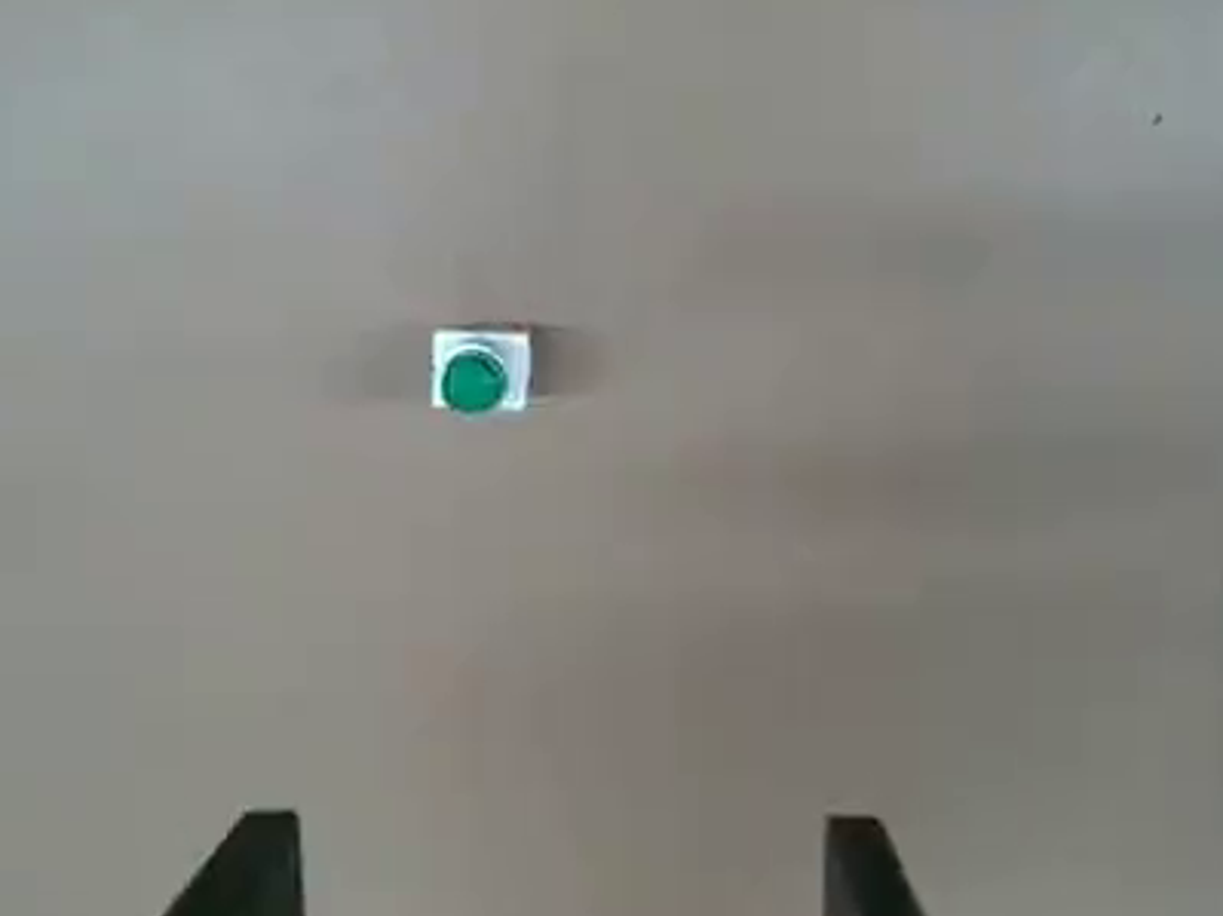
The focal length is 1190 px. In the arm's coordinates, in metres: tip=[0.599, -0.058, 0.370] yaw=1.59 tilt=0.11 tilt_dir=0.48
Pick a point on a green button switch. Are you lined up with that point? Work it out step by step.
Green button switch: at (473, 378)
Going straight down, the gripper lands at: (585, 402)
Gap right in the picture: about -0.041 m
Gap up in the picture: about 0.020 m
Picture right, in the arm's axes = (cos(yaw), sin(yaw)) = (cos(1.59), sin(1.59)) = (-0.019, 1.000)
Picture up, in the arm's axes = (-sin(yaw), cos(yaw)) = (-1.000, -0.019)
Move = gap right * picture right + gap up * picture up = -0.041 * (-0.019, 1.000) + 0.020 * (-1.000, -0.019) = (-0.019, -0.041) m
Target = tip + move = (0.599, -0.058) + (-0.019, -0.041) = (0.580, -0.099) m
Distance to move = sqrt((-0.019)^2 + (-0.041)^2) = 0.045 m
Lined up (within 0.02 m)? 0.045 >= 0.02, so no
